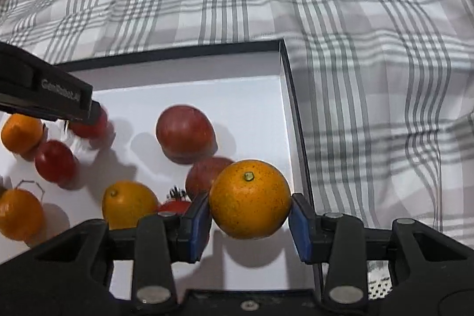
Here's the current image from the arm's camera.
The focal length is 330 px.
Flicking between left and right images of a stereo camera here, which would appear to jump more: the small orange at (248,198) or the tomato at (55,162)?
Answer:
the small orange
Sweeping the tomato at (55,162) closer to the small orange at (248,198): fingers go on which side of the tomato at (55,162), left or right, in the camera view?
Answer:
left
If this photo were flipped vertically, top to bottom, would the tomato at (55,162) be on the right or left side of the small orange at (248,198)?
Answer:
left
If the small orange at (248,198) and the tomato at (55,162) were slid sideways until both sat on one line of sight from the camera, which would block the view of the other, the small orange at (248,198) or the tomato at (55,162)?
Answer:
the small orange
